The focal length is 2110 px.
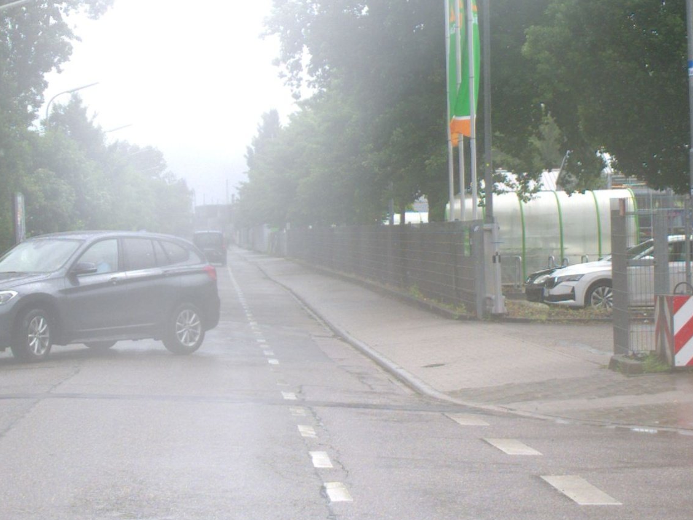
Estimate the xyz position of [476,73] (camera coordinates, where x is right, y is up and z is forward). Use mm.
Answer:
(2582, 3691, 42038)

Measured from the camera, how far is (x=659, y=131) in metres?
35.7

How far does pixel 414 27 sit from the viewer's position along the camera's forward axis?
5033 centimetres

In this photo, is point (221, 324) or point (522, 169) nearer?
point (221, 324)

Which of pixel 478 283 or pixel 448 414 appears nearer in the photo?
pixel 448 414

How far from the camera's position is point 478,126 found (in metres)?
42.7

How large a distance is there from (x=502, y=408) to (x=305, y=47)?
3121 cm

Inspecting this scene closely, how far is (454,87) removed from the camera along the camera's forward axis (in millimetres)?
48259

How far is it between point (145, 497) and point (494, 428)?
5.22 meters

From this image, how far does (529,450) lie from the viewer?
14459 mm

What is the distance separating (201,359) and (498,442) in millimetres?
8438

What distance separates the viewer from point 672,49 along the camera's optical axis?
35973 millimetres

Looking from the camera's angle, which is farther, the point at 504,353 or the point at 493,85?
the point at 493,85

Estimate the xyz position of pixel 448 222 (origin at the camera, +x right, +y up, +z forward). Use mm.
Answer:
(2111, 770, 43853)

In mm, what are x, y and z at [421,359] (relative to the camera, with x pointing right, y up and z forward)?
(880, -1170, 24826)

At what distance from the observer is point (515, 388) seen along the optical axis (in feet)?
69.0

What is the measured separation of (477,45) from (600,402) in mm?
24303

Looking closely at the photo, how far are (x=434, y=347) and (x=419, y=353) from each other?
802 millimetres

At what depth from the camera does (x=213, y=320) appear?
90.1 feet

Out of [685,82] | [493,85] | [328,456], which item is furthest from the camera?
[493,85]

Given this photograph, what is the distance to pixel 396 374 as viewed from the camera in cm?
2245

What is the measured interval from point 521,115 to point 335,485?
36393 mm

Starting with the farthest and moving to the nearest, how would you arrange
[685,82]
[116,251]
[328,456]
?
[685,82] > [116,251] > [328,456]
